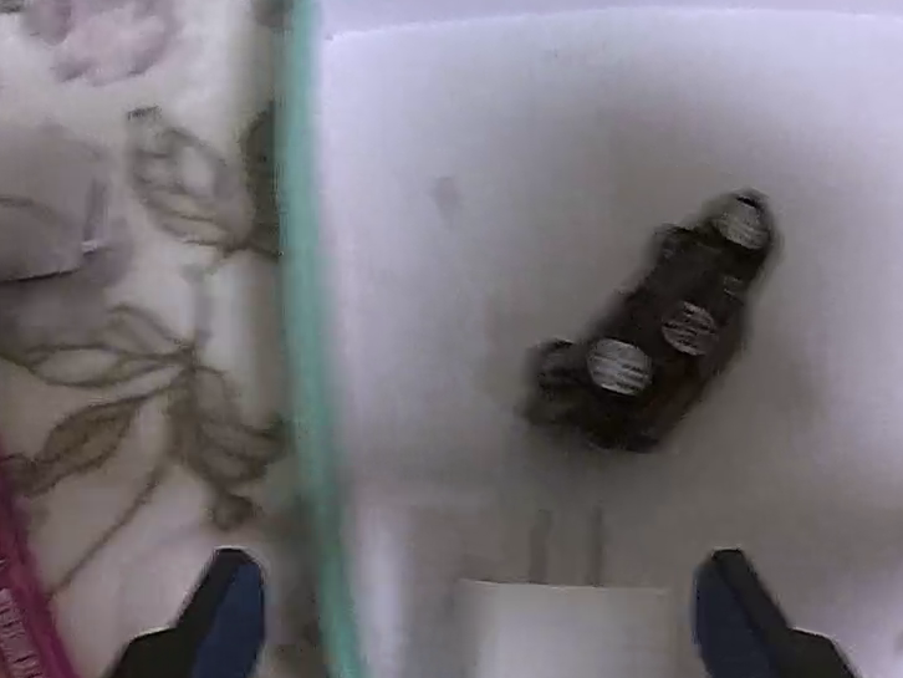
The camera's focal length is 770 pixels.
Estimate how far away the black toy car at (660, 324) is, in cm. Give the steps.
Real size: about 2.6 cm
Edges: (628, 290), (714, 380)
Apparent size = sqrt((714 - 628)^2 + (380 - 290)^2) = 124 px
Distance = focal length * real size / apparent size = 770 * 2.6 / 124 = 16.1 cm
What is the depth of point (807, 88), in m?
0.206
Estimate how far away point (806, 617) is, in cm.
16.5
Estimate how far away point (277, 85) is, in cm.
20.4
